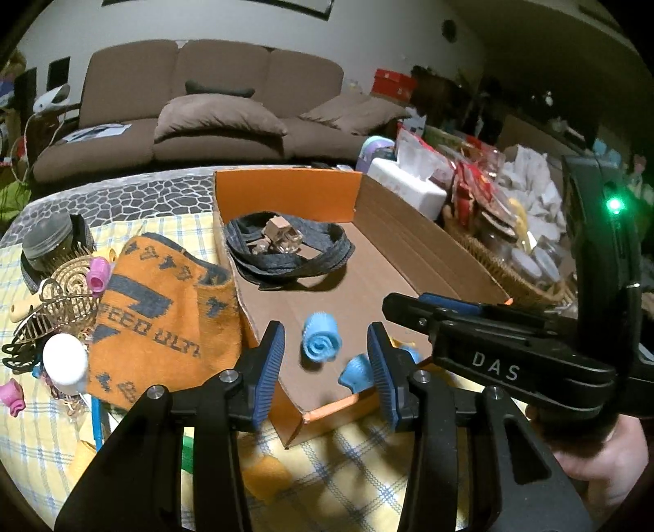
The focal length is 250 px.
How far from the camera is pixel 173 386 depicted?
137 millimetres

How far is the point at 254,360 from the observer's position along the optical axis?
89mm

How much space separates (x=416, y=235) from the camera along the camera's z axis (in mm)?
329

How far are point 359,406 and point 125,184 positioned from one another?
56.1 cm

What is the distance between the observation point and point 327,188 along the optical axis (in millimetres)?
382

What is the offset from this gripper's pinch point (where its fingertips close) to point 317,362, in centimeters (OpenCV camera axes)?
(-0.7, 5.6, 9.5)

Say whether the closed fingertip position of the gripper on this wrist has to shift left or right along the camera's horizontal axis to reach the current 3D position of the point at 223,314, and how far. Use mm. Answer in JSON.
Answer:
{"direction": "left", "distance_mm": 60}

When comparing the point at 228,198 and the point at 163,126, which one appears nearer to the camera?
the point at 228,198

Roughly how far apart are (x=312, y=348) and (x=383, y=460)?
11.8 cm

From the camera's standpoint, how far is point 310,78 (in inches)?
53.34

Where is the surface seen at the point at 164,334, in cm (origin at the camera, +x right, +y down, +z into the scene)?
(-11.4, 4.9, 14.8)

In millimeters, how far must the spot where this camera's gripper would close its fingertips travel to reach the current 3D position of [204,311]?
72

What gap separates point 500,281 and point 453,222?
16.3cm

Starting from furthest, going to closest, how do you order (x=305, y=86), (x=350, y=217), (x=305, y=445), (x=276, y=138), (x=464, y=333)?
(x=305, y=86)
(x=276, y=138)
(x=350, y=217)
(x=305, y=445)
(x=464, y=333)

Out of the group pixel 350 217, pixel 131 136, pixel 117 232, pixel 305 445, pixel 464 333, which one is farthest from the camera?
pixel 131 136

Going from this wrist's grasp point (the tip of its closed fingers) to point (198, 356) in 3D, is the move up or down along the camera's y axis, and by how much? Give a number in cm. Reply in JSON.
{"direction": "down", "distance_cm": 3.3}

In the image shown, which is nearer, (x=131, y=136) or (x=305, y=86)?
(x=131, y=136)

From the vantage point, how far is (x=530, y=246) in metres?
0.464

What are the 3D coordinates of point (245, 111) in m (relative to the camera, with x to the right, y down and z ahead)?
(-0.310, -0.599, 0.813)

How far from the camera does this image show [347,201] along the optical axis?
0.416m

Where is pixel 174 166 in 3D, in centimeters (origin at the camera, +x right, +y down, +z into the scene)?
(-58.5, -38.6, 80.0)

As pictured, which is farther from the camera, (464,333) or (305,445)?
(305,445)

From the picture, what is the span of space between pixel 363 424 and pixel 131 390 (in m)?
0.181

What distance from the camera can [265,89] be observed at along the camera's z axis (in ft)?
4.076

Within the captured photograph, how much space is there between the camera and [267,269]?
0.276 metres

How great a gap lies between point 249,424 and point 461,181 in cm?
56.1

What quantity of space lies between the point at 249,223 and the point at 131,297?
224 millimetres
